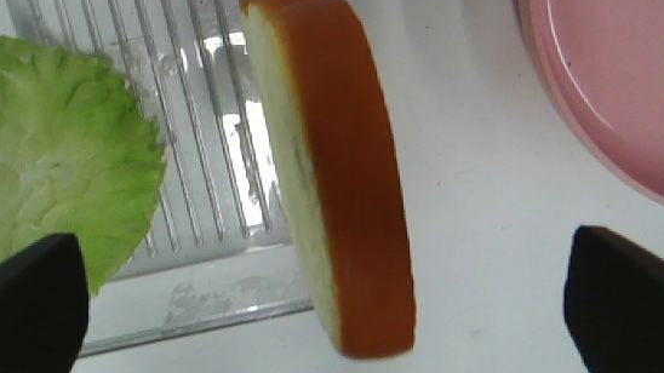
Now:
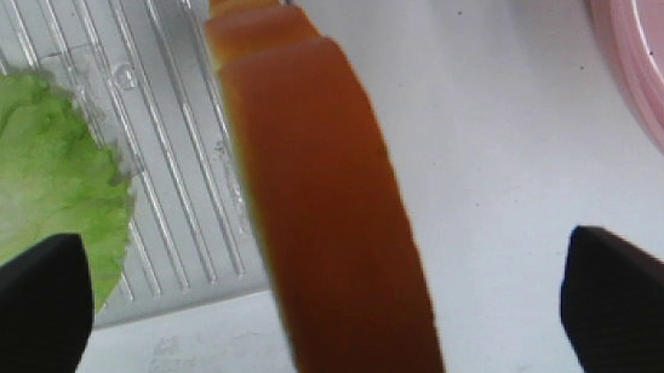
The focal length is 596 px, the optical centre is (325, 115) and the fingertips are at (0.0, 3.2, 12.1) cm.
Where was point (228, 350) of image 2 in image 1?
[235, 287]
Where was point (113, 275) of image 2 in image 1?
[141, 230]
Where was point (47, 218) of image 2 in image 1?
[96, 175]
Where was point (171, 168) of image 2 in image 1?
[197, 141]
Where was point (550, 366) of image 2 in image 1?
[498, 331]
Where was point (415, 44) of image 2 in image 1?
[393, 51]
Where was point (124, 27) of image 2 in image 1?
[171, 25]
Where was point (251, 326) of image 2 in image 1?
[254, 272]
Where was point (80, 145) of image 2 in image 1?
[128, 117]
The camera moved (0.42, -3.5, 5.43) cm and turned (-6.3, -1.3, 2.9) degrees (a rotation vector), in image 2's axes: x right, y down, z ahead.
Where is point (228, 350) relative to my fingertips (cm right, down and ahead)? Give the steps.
In image 1: (235, 287)
Lens distortion: small
Corrected for the turn = (235, 287) rotated by (6.3, 1.3, -2.9) degrees = (258, 221)
Shift in y = 221 - 350 = -129 px
Pixels from centre = 221 - 115 = 106 px
Depth = (focal length * move down - pixels from centre * move ahead) / shift = (596 * (-3.5) - 106 * 5.43) / (-129) = (-2086 - 575.58) / (-129) = -2661.58 / (-129) = 20.6 cm
Right of the camera = (x - centre x) * depth / focal length = (228 - 325) * 20.6 / 596 = -3.4 cm
Down from the camera = (y - centre y) * depth / focal length = (350 - 115) * 20.6 / 596 = 8.1 cm
Offset = (right, down, depth) - fingertips = (-3.4, 8.1, 20.6) - (0.0, 3.2, 12.1) = (-3.4, 4.9, 8.5) cm
Is that point where the fingertips would close? no
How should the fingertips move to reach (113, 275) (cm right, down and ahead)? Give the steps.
In image 1: (141, 230)
Lens distortion: small
Corrected for the turn = (141, 230) rotated by (6.3, 1.3, -2.9) degrees = (163, 171)
Shift in y = 171 - 275 = -104 px
Pixels from centre = 171 - 115 = 56 px
Depth = (focal length * move down - pixels from centre * move ahead) / shift = (596 * (-3.5) - 56 * 5.43) / (-104) = (-2086 - 304.08) / (-104) = -2390.08 / (-104) = 23.0 cm
Right of the camera = (x - centre x) * depth / focal length = (113 - 325) * 23.0 / 596 = -8.2 cm
Down from the camera = (y - centre y) * depth / focal length = (275 - 115) * 23.0 / 596 = 6.2 cm
Offset = (right, down, depth) - fingertips = (-8.2, 6.2, 23.0) - (0.0, 3.2, 12.1) = (-8.2, 3.0, 10.9) cm
Is that point where the fingertips would close? no
